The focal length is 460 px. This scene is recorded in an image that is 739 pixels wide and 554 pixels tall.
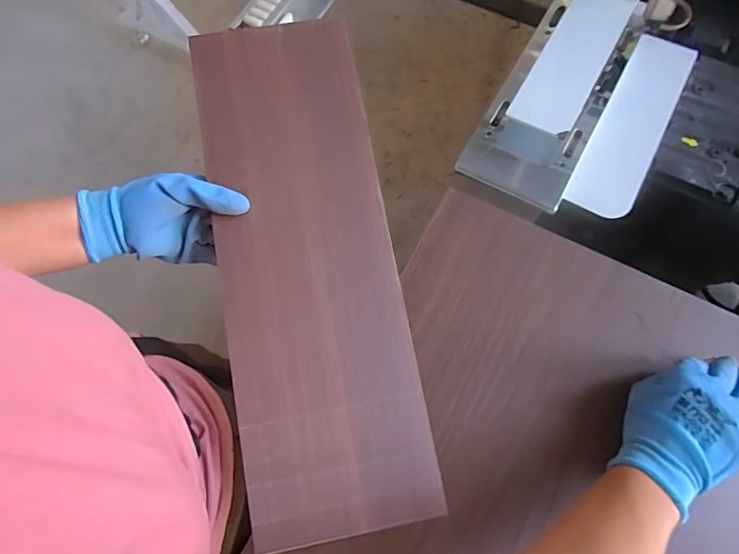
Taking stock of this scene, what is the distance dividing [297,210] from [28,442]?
0.285m

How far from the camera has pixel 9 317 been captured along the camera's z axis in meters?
0.261

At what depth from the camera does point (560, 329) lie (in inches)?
20.50

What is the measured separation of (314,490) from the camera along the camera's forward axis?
16.04 inches

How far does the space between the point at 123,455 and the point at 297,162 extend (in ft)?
0.993

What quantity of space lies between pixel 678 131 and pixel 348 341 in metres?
0.540

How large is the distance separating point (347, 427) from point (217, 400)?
0.546ft

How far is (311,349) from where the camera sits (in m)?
0.433

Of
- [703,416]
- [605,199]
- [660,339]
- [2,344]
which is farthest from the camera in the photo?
[605,199]

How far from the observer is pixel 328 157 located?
46.9 cm

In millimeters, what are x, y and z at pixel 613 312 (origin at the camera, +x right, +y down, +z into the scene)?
(277, 39, 523)

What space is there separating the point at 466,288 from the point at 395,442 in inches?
7.96

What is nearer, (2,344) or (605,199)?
(2,344)

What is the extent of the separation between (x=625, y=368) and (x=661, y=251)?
27.2 centimetres

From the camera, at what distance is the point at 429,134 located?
1711mm

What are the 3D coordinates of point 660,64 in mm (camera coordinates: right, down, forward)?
(416, -305, 646)

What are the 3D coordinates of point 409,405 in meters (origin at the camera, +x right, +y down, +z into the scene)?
(0.036, 0.115, 0.420)

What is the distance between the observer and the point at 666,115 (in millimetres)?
621

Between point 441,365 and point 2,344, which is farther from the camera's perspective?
point 441,365

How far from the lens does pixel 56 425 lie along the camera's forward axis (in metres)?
0.250

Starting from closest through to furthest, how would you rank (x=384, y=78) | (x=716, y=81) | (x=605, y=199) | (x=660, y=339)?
(x=660, y=339)
(x=605, y=199)
(x=716, y=81)
(x=384, y=78)

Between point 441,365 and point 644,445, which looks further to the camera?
point 441,365

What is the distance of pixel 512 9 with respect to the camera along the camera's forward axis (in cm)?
105.7
